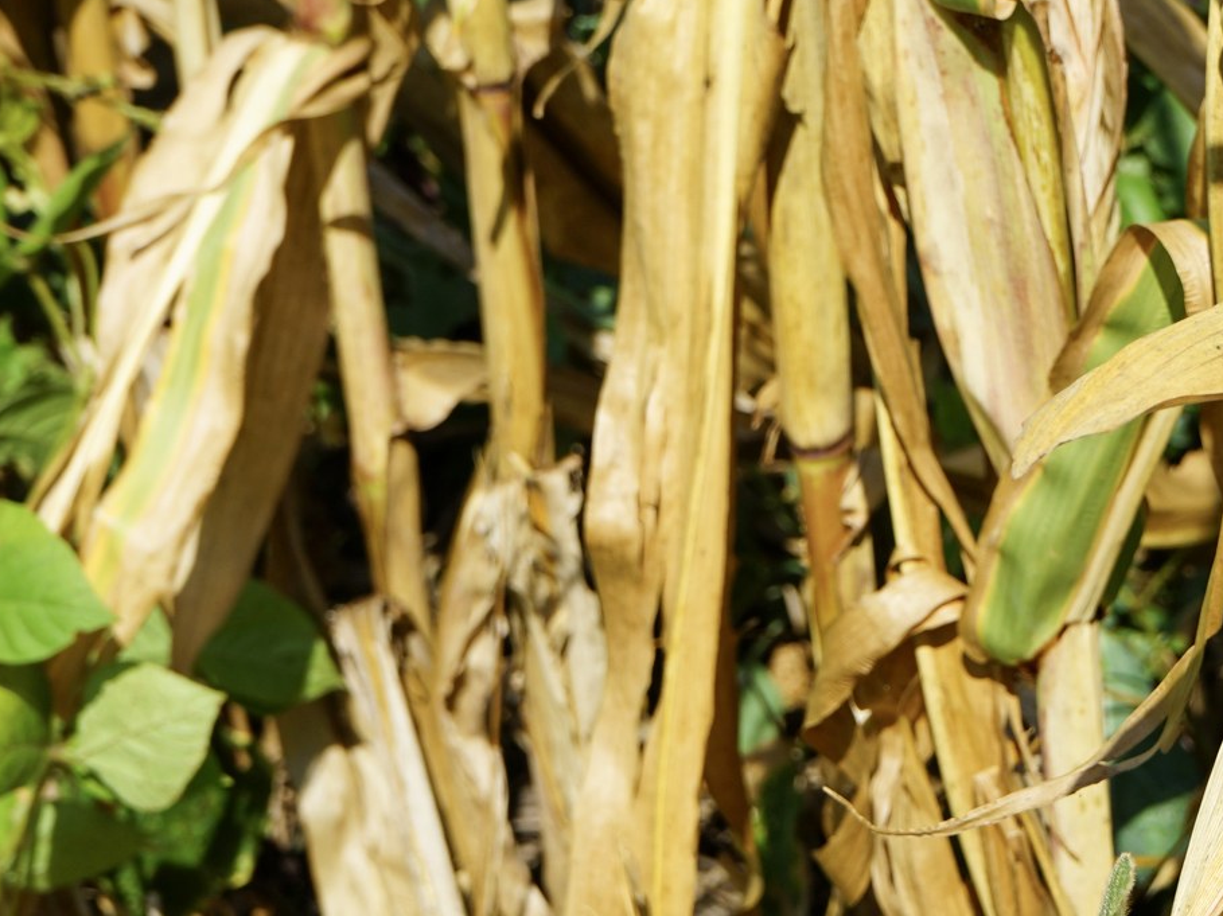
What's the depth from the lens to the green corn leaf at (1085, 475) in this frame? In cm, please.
77.0 centimetres
